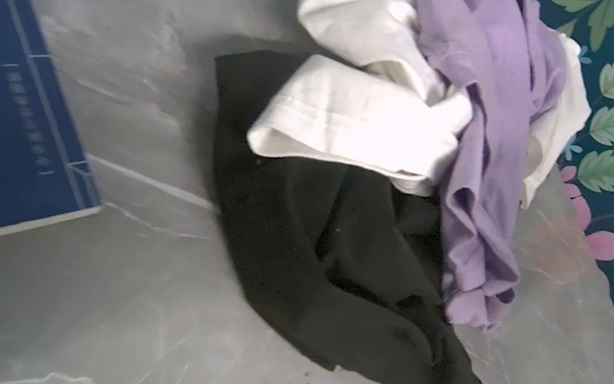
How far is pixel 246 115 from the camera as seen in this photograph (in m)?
0.23

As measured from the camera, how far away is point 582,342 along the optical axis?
418 mm

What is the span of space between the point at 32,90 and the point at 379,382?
8.81 inches

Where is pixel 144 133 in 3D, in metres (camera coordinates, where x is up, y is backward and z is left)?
(0.027, -0.231, 0.082)

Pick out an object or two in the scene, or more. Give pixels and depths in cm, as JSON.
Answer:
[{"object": "white garment", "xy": [360, 122], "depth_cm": 21.1}, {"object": "cloth", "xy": [340, 252], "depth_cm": 20.9}]

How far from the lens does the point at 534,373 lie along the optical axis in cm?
35.4

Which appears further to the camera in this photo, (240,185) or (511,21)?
(511,21)

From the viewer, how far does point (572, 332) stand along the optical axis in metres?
0.41

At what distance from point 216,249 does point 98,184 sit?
0.203ft

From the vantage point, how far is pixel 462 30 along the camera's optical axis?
270mm

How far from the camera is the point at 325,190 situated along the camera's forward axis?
21.2 centimetres

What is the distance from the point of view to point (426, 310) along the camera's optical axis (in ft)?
0.80

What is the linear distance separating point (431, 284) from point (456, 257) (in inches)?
0.82

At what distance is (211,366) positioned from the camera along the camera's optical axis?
20.9 centimetres

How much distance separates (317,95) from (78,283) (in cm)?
13.1

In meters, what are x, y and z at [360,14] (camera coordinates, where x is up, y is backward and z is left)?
(0.094, -0.256, -0.031)

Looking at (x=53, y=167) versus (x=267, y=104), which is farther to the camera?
(x=267, y=104)
